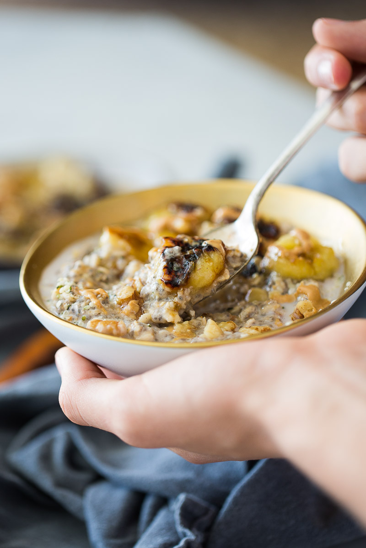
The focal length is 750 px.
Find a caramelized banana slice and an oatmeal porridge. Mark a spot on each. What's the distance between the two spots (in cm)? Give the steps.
Caramelized banana slice: pixel (300, 257), depth ≈ 33.6 cm
Oatmeal porridge: pixel (188, 279), depth ≈ 30.6 cm
Difference in the image plane ≈ 5.2 cm
Depth difference = 33.6 - 30.6 = 3.0 cm
Straight-line distance = √(difference in the image plane² + depth difference²) = √(5.2² + 3.0²) = 6.0 cm
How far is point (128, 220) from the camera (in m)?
0.40
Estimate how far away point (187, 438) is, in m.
0.28
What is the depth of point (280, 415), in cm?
26.0
